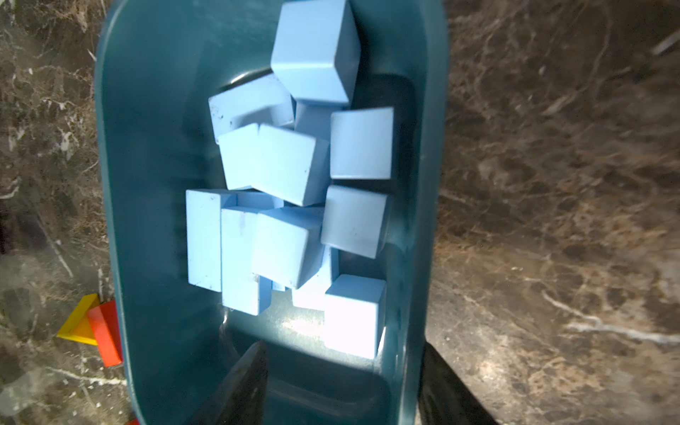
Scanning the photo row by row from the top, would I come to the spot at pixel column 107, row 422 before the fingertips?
no
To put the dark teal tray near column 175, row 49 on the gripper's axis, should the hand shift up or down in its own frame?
up
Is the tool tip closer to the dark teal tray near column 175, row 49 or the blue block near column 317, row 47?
blue block
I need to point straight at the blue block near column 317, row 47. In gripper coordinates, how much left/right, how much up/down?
left by 0.9 cm; up by 10.3 cm
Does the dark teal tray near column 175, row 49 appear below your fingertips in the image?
no
